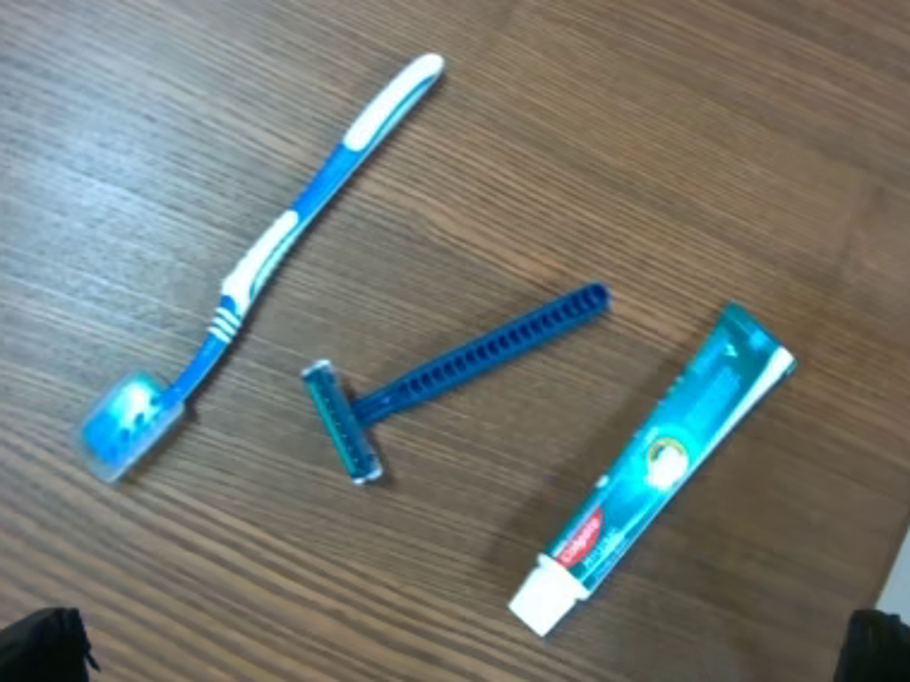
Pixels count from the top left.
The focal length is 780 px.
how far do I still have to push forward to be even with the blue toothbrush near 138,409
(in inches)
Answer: 6.2 in.
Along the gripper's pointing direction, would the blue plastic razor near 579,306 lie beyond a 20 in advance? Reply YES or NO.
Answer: NO.
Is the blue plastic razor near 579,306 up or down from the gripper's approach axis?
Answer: Down.
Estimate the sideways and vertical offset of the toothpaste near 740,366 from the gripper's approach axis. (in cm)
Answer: Right: 10.4 cm and down: 5.5 cm.
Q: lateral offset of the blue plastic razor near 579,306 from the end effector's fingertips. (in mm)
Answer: Right: 42 mm.
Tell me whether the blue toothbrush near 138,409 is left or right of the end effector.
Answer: Left.
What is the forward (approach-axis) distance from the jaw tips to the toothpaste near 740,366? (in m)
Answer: 0.194 m.
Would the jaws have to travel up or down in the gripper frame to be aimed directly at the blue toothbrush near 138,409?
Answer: Down.
